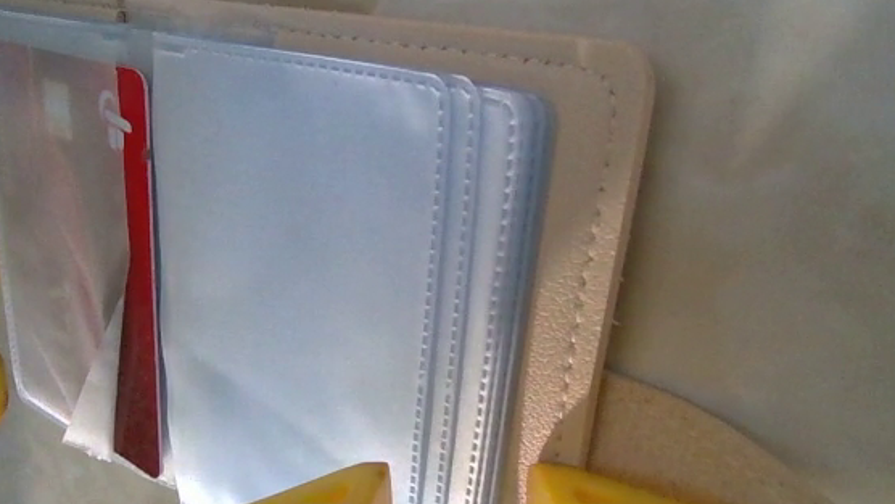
[request] For the shortest reach from an image edge to the red credit card at column 139, row 425, should the arm enter from the left or right edge?
[reply] Left
[request] Want the red credit card at column 139, row 425 farther from the image centre? Push it from which side, left or right?
[reply] Right
[request] Is the claim 'the beige card holder at column 596, row 82 is not on the left side of the photo' correct?
[reply] Yes
